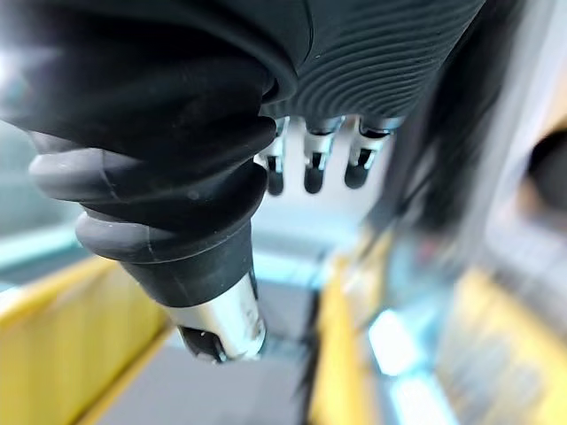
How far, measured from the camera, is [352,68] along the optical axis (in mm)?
79

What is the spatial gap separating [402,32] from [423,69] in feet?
0.07

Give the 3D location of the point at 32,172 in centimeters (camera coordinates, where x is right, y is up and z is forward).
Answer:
(-5.1, 1.1, 5.5)

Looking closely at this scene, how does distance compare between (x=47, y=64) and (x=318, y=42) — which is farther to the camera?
(x=318, y=42)

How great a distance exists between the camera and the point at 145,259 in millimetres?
70

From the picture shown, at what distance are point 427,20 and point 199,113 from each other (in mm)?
62

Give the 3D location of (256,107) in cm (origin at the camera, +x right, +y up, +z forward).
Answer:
(-0.5, 2.9, 6.7)

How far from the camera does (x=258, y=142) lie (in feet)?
0.22

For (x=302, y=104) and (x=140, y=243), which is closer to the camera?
(x=140, y=243)

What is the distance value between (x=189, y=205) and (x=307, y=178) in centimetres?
13.9

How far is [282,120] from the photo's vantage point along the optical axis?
0.440 ft

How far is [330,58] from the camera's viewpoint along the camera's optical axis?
0.243 feet

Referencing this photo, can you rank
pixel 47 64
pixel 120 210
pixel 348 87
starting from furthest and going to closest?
pixel 348 87 → pixel 120 210 → pixel 47 64

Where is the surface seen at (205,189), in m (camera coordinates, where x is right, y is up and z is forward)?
(-0.018, 0.009, 0.067)

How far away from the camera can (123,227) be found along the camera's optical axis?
0.07 m

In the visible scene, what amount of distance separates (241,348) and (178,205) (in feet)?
0.26

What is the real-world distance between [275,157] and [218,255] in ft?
0.33

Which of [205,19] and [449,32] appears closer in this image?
[205,19]

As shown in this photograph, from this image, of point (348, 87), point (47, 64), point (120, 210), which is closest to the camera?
point (47, 64)

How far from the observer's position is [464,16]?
0.07 m

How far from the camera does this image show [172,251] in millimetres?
68

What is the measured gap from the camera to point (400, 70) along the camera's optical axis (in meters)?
0.08

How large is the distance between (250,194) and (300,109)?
0.05 meters
